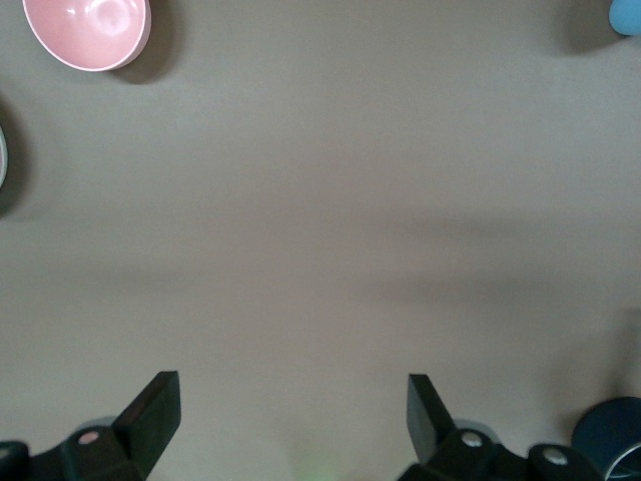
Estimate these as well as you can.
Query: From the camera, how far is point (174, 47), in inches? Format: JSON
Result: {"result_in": 18.8}
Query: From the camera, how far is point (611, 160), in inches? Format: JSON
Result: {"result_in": 19.6}
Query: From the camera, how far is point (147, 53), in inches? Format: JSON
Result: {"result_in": 19.0}
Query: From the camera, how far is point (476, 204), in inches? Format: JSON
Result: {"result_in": 20.4}
